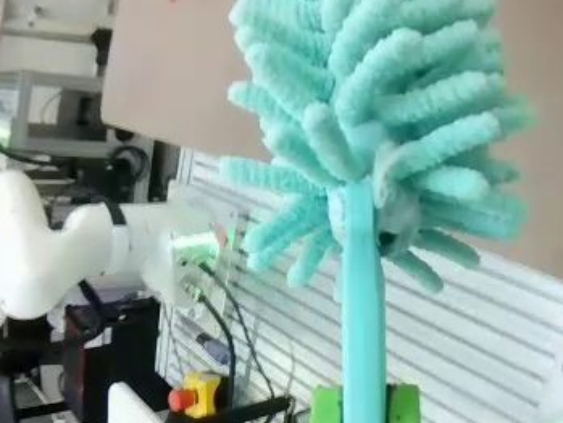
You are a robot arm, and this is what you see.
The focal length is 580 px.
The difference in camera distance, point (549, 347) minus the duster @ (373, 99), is 0.42 m.
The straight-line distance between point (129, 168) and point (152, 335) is 0.72 m.
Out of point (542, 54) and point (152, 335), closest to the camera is point (542, 54).
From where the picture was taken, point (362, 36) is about 0.15 m away.
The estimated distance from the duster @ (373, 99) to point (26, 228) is 0.79 m.
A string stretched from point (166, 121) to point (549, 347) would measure 0.64 m.
